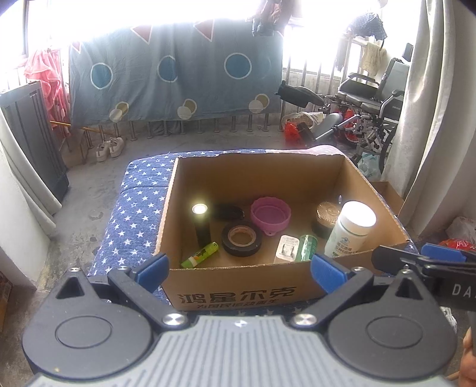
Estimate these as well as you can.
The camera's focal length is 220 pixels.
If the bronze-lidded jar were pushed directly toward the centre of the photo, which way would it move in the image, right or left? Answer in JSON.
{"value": "left"}
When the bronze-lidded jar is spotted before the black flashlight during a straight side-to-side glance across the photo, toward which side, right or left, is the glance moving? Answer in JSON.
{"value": "left"}
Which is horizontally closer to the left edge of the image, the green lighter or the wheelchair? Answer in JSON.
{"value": "the green lighter"}
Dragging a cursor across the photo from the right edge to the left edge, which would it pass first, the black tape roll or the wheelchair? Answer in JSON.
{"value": "the wheelchair"}
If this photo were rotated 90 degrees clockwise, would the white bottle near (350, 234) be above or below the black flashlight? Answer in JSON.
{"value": "below"}
